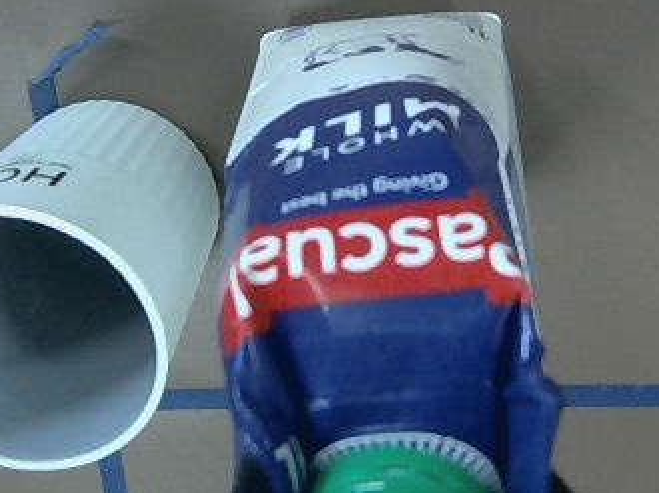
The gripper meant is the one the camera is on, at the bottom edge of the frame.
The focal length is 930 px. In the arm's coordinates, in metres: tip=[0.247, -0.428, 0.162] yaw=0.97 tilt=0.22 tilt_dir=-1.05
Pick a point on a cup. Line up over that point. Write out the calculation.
Cup: at (20, 322)
Where the gripper would land: (404, 170)
Gap right in the image ≈ -0.128 m
Gap up in the image ≈ -0.043 m
Image right, in the arm's axes = (cos(yaw), sin(yaw)) = (cos(0.97), sin(0.97)) = (0.565, 0.825)
Image up, in the arm's axes = (-sin(yaw), cos(yaw)) = (-0.825, 0.565)
Move = gap right * image right + gap up * image up = -0.128 * (0.565, 0.825) + (-0.043) * (-0.825, 0.565) = (-0.037, -0.130) m
New position = tip + move = (0.247, -0.428) + (-0.037, -0.130) = (0.210, -0.558) m
Distance to move = sqrt((-0.037)^2 + (-0.130)^2) = 0.135 m
Lined up to begin with (within 0.02 m)? 0.135 >= 0.02, so no
